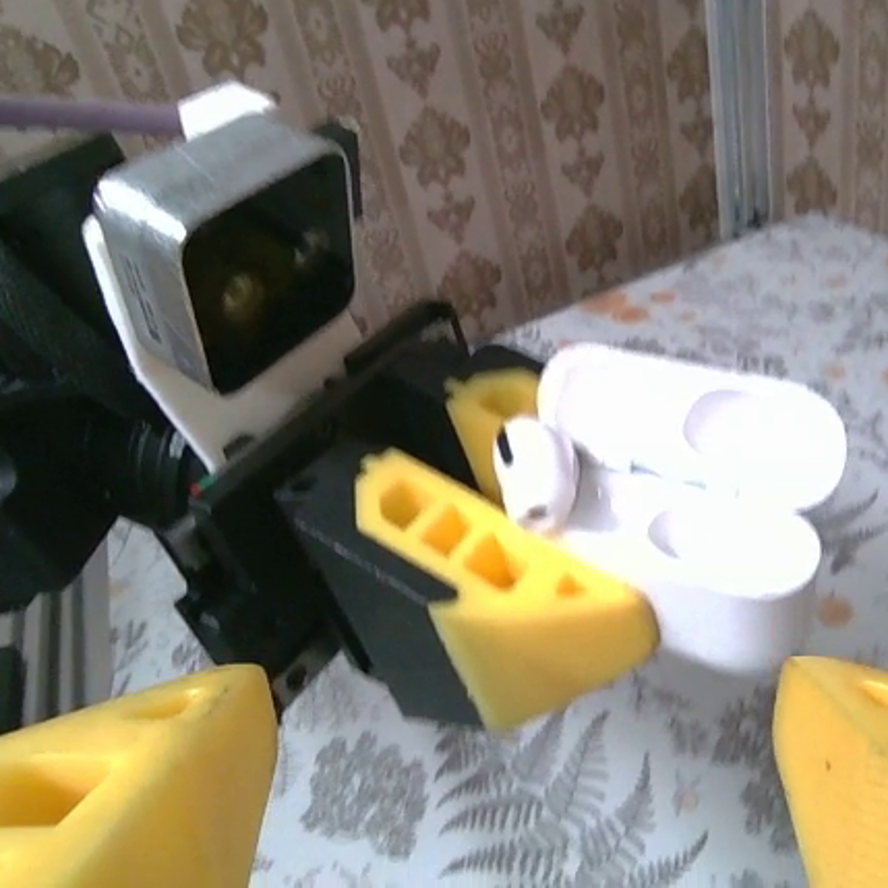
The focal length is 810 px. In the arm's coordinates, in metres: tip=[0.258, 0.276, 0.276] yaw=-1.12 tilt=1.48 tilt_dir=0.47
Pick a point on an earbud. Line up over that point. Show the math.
Earbud: pixel (535, 458)
Spot straight below the gripper: below the picture
Error right in the picture: about 0.001 m
Error up in the picture: about 0.058 m
Picture right, in the arm's axes = (cos(yaw), sin(yaw)) = (cos(-1.12), sin(-1.12)) = (0.436, -0.900)
Picture up, in the arm's axes = (-sin(yaw), cos(yaw)) = (0.900, 0.436)
Move = error right * picture right + error up * picture up = 0.001 * (0.436, -0.900) + 0.058 * (0.900, 0.436) = (0.053, 0.024) m
New position = tip + move = (0.258, 0.276) + (0.053, 0.024) = (0.311, 0.300) m
Distance to move = sqrt(0.053^2 + 0.024^2) = 0.058 m
Lined up before the move (within 0.02 m)? 0.058 >= 0.02, so no
